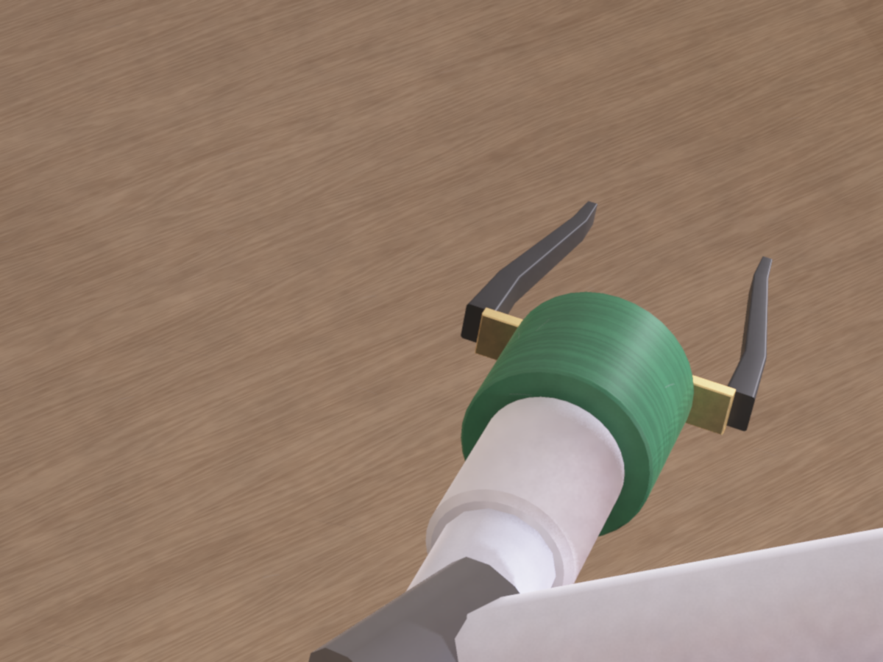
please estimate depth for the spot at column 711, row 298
2.90 meters
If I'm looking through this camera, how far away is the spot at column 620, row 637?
0.84 meters
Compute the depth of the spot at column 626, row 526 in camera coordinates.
2.64 meters
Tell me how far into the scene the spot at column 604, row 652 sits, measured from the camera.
0.84 meters
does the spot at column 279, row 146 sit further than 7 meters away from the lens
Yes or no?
no
